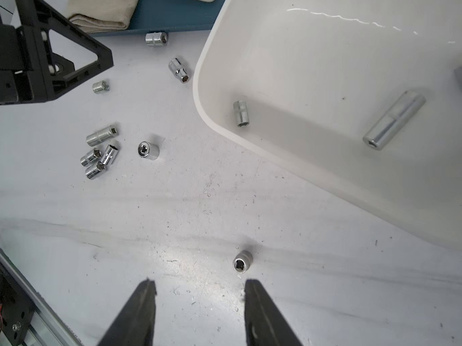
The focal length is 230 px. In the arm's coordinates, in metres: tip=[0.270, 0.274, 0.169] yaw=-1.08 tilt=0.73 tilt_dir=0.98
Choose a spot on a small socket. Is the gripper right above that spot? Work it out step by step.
Small socket: pixel (241, 113)
Spot straight below the gripper: (260, 240)
Gap right in the picture ≈ -0.013 m
Gap up in the picture ≈ 0.126 m
Picture right, in the arm's axes = (cos(yaw), sin(yaw)) = (cos(-1.08), sin(-1.08)) = (0.471, -0.882)
Picture up, in the arm's axes = (-sin(yaw), cos(yaw)) = (0.882, 0.471)
Move = gap right · picture right + gap up · picture up = -0.013 · (0.471, -0.882) + 0.126 · (0.882, 0.471) = (0.105, 0.071) m
Target = tip + move = (0.270, 0.274) + (0.105, 0.071) = (0.375, 0.345) m
Length of the move = √(0.105² + 0.071²) = 0.127 m
Lined up (within 0.02 m)? 0.127 ≥ 0.02, so no
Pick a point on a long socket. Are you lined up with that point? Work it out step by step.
Long socket: pixel (394, 120)
Spot straight below the gripper: (260, 240)
Gap right in the picture ≈ 0.119 m
Gap up in the picture ≈ 0.102 m
Picture right, in the arm's axes = (cos(yaw), sin(yaw)) = (cos(-1.08), sin(-1.08)) = (0.471, -0.882)
Picture up, in the arm's axes = (-sin(yaw), cos(yaw)) = (0.882, 0.471)
Move = gap right · picture right + gap up · picture up = 0.119 · (0.471, -0.882) + 0.102 · (0.882, 0.471) = (0.146, -0.057) m
Target = tip + move = (0.270, 0.274) + (0.146, -0.057) = (0.416, 0.217) m
Length of the move = √(0.146² + (-0.057)²) = 0.157 m
Lined up (within 0.02 m)? 0.157 ≥ 0.02, so no
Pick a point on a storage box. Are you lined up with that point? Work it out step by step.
Storage box: pixel (201, 77)
Spot straight below the gripper: (260, 240)
Gap right in the picture ≈ -0.038 m
Gap up in the picture ≈ 0.145 m
Picture right, in the arm's axes = (cos(yaw), sin(yaw)) = (cos(-1.08), sin(-1.08)) = (0.471, -0.882)
Picture up, in the arm's axes = (-sin(yaw), cos(yaw)) = (0.882, 0.471)
Move = gap right · picture right + gap up · picture up = -0.038 · (0.471, -0.882) + 0.145 · (0.882, 0.471) = (0.110, 0.102) m
Target = tip + move = (0.270, 0.274) + (0.110, 0.102) = (0.380, 0.376) m
Length of the move = √(0.110² + 0.102²) = 0.150 m
Lined up (within 0.02 m)? 0.150 ≥ 0.02, so no
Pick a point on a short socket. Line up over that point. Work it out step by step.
Short socket: pixel (100, 87)
Spot straight below the gripper: (260, 240)
Gap right in the picture ≈ -0.228 m
Gap up in the picture ≈ 0.198 m
Picture right, in the arm's axes = (cos(yaw), sin(yaw)) = (cos(-1.08), sin(-1.08)) = (0.471, -0.882)
Picture up, in the arm's axes = (-sin(yaw), cos(yaw)) = (0.882, 0.471)
Move = gap right · picture right + gap up · picture up = -0.228 · (0.471, -0.882) + 0.198 · (0.882, 0.471) = (0.067, 0.294) m
Target = tip + move = (0.270, 0.274) + (0.067, 0.294) = (0.337, 0.568) m
Length of the move = √(0.067² + 0.294²) = 0.302 m
Lined up before moving (within 0.02 m)? 0.302 ≥ 0.02, so no
